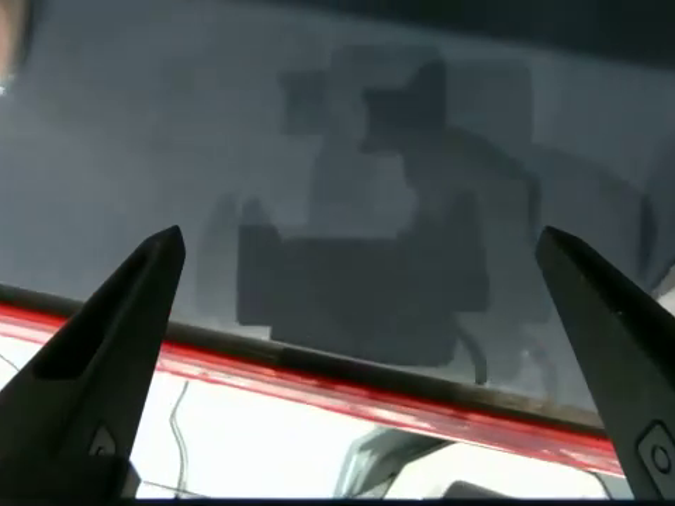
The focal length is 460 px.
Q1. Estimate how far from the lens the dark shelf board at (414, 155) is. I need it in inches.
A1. The dark shelf board at (414, 155) has a depth from the camera of 7 in.

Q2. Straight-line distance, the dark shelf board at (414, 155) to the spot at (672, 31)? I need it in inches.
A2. Taking depth into account, the dark shelf board at (414, 155) and the spot at (672, 31) are 4 in apart.

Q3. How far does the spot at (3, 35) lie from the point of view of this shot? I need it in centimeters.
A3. The distance from the camera to the spot at (3, 35) is 18 cm.

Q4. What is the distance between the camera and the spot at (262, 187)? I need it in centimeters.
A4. The distance between the lens and the spot at (262, 187) is 18 cm.

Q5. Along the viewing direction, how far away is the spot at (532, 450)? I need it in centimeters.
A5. The camera is separated from the spot at (532, 450) by 18 cm.

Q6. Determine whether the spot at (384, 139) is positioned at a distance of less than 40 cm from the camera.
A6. yes

